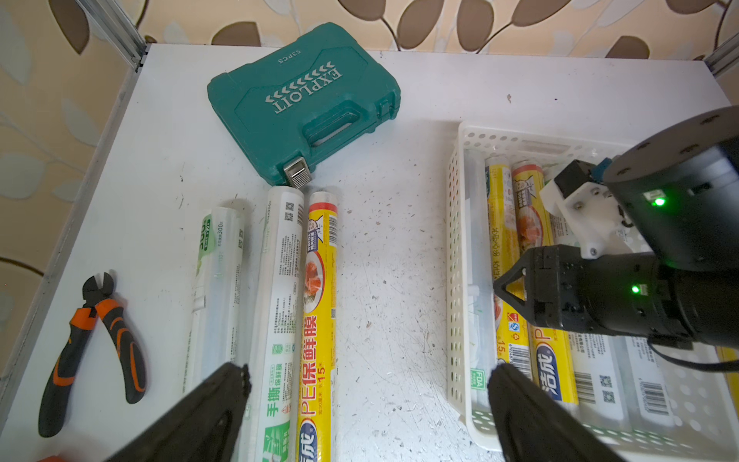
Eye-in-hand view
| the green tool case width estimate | 24.0 centimetres |
